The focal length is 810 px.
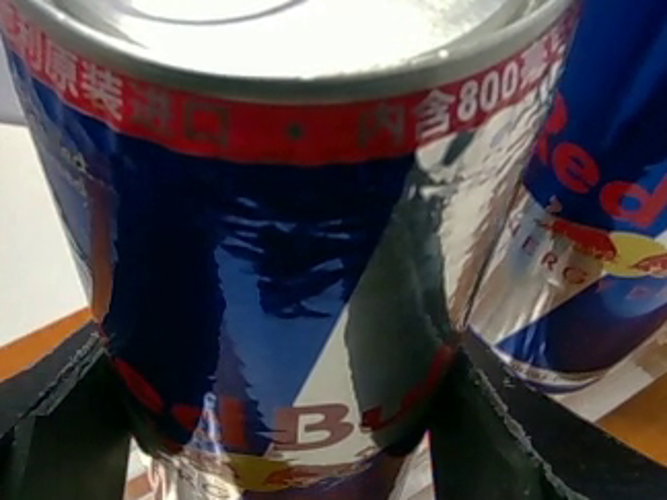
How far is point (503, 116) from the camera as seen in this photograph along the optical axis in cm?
6.7

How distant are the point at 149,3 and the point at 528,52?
1.17 inches

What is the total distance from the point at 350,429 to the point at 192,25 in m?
0.06

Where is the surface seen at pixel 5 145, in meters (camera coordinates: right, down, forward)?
(-0.234, -0.075, 0.567)

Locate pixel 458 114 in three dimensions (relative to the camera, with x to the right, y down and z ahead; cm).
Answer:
(1.0, -1.1, 6.3)

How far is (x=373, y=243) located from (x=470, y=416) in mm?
44

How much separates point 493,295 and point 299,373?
0.274 feet

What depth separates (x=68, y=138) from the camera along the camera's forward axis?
0.07 metres

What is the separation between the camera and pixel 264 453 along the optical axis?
106 mm

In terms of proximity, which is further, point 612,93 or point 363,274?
point 612,93

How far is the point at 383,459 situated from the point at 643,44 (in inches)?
2.68

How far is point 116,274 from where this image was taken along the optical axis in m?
0.08

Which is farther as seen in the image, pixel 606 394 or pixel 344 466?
pixel 606 394

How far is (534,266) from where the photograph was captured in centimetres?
14.8

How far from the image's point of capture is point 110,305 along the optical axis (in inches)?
3.48

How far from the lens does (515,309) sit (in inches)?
6.33

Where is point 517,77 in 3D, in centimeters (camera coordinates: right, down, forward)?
(1.5, -1.4, 6.5)

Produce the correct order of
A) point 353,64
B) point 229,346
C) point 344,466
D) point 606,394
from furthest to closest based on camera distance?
point 606,394 > point 344,466 > point 229,346 > point 353,64

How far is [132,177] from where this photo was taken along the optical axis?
0.07 meters

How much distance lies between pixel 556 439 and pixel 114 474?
0.222 feet

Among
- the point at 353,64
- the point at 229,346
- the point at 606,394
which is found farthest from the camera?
the point at 606,394

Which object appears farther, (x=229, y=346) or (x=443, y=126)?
(x=229, y=346)

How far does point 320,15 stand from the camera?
0.198 feet
